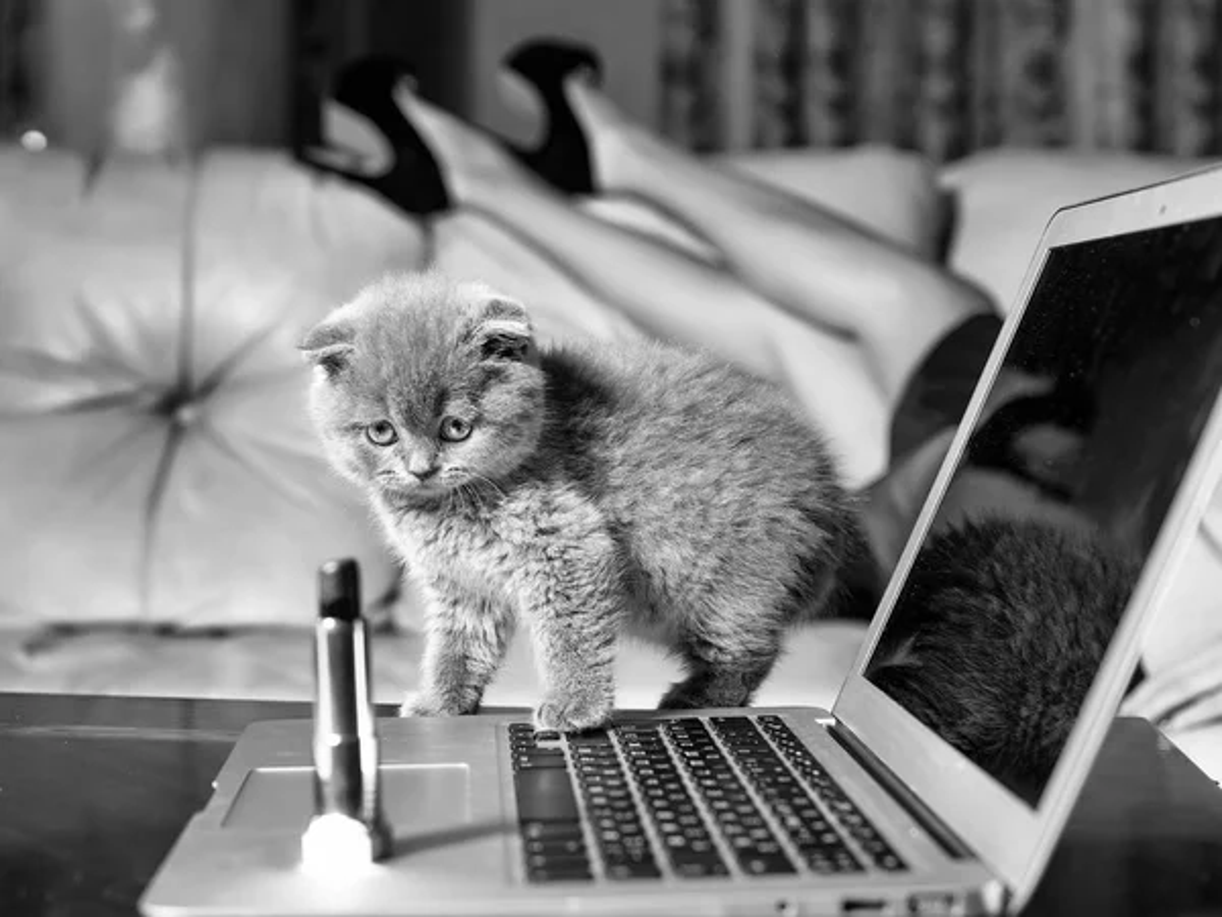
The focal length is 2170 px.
As far as I can tell, the gray kitten located at [575, 498] is 751 millimetres from the camera.
The camera is separated from the laptop keyboard located at [685, 805] by 616 millimetres.
The range from the camera to the spot at [1129, 394] is 612 millimetres.
From the lens, the lipstick tube located at [343, 728] is about 575 millimetres away.
When the spot at [442, 691] and the spot at [1178, 638] are compared by camera distance, the farther is the spot at [1178, 638].
The 3D distance between the lipstick tube located at [343, 728] and the gray kitten located at [575, 498] comes to 194 millimetres.
Seen from the camera, the spot at [328, 357] lies at a depth of 748 millimetres.
